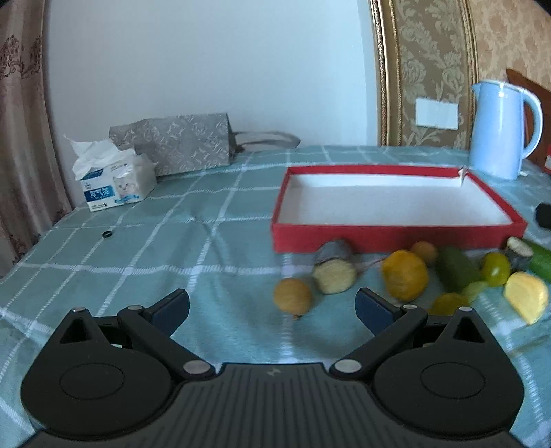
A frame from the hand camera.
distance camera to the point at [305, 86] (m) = 0.72
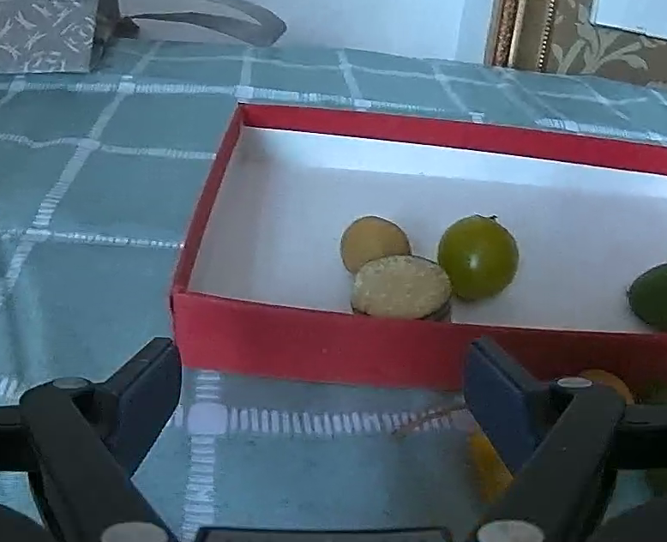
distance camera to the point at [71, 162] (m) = 0.35
